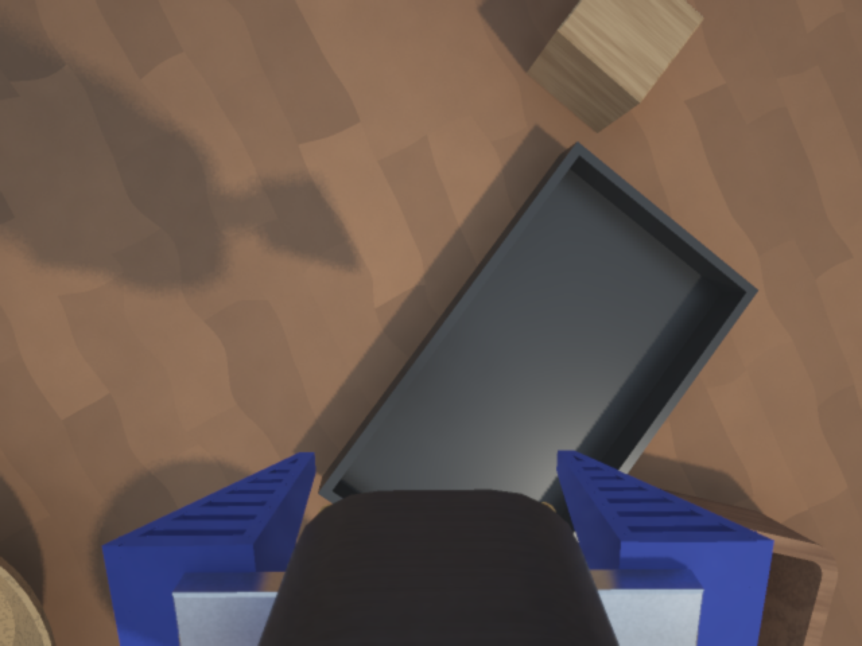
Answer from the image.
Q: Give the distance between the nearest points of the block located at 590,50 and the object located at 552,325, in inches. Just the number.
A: 0.7
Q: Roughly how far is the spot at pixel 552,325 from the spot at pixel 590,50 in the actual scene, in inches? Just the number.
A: 4.3
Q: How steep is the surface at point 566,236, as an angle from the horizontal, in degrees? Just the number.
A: 0
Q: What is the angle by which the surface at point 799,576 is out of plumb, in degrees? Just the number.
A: 0
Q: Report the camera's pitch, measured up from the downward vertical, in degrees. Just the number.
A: 7
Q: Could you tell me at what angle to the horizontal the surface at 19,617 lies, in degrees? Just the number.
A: 40
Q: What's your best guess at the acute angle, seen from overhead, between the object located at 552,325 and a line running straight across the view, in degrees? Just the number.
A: 53
